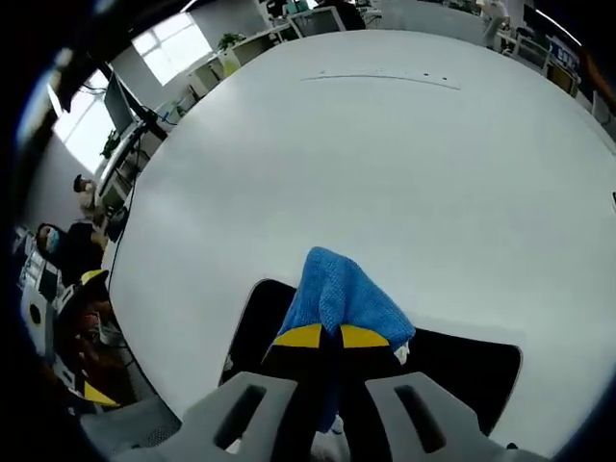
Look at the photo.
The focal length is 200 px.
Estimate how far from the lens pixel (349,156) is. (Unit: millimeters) About 195 mm.
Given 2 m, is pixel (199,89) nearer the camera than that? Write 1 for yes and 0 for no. 0
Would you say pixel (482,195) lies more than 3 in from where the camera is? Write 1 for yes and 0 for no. 1
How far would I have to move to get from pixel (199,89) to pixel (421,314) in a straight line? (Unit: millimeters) About 5072 mm.
